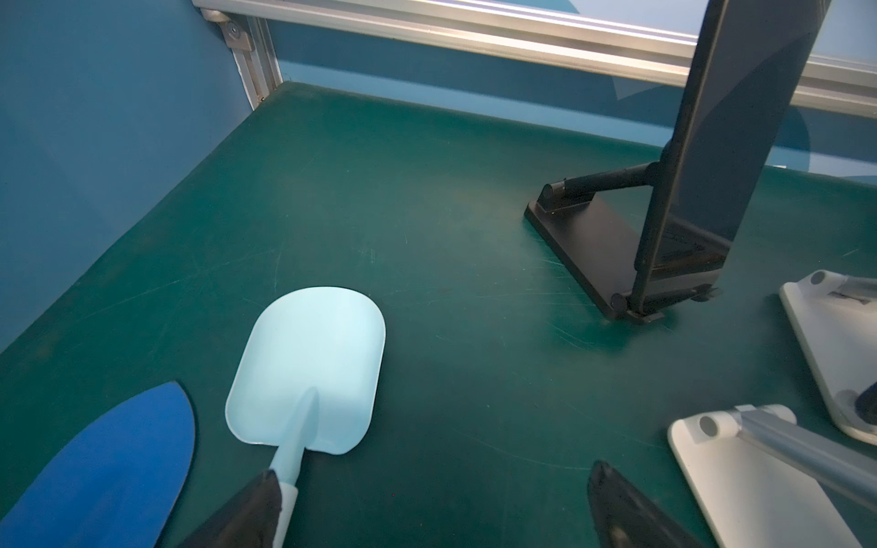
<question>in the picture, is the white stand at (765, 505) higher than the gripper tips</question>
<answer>No.</answer>
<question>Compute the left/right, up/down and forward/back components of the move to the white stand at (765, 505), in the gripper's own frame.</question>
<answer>The TCP reaches the white stand at (765, 505) after a tool-frame translation of 0.16 meters to the right, 0.05 meters down and 0.02 meters forward.</answer>
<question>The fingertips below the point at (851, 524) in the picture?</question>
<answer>No.</answer>
